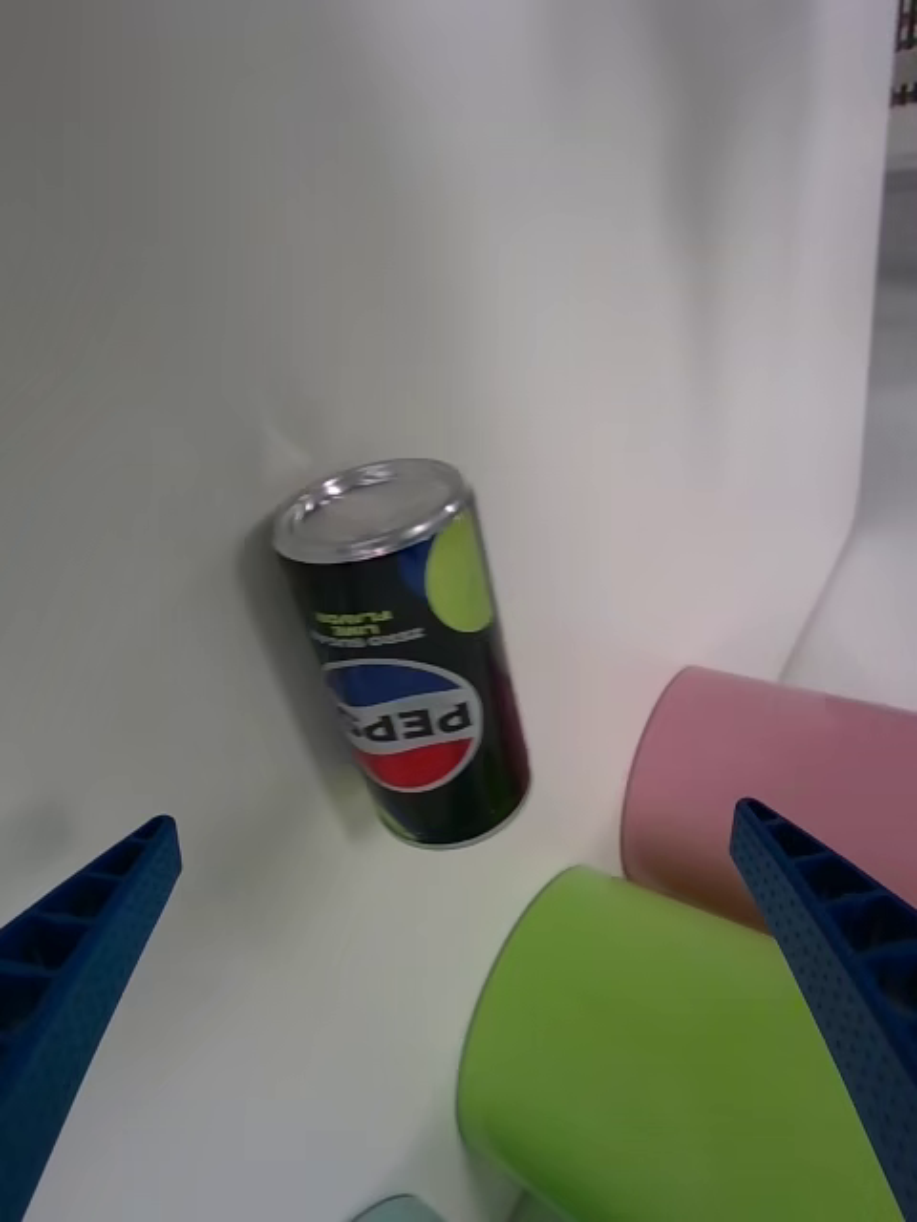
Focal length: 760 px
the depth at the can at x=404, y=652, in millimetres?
About 184 millimetres.
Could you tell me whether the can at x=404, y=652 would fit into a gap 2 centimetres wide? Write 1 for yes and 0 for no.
0
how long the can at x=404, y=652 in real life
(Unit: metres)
About 0.115 metres.
